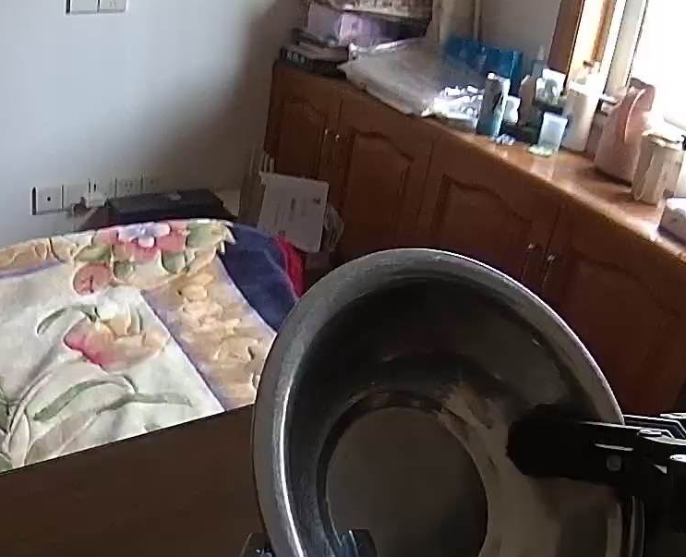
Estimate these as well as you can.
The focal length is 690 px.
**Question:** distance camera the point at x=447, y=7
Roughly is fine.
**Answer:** 1.8 m

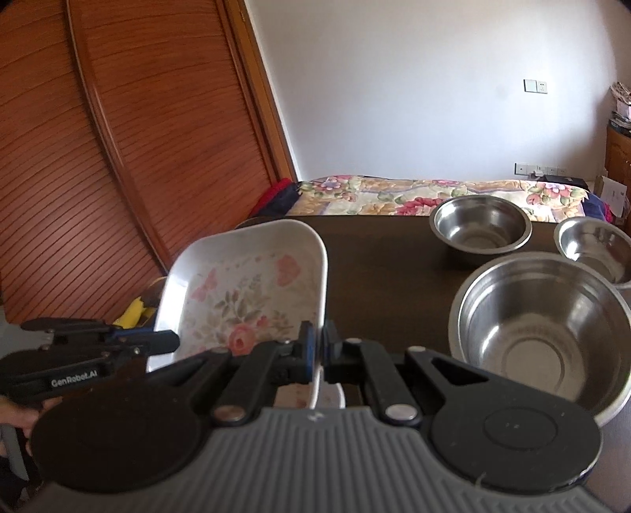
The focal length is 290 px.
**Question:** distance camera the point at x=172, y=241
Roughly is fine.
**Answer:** 0.9 m

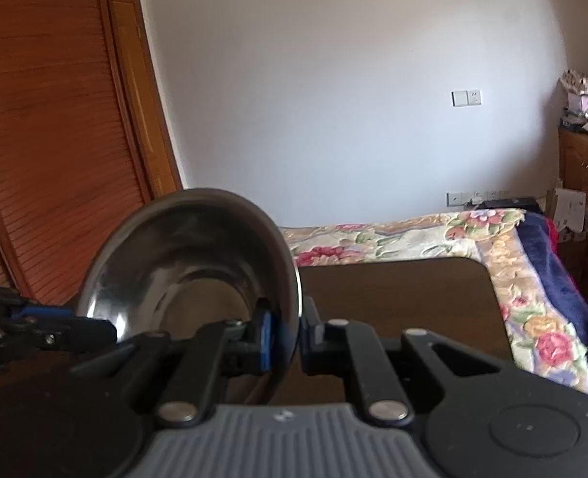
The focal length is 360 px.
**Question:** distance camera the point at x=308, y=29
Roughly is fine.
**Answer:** 1.8 m

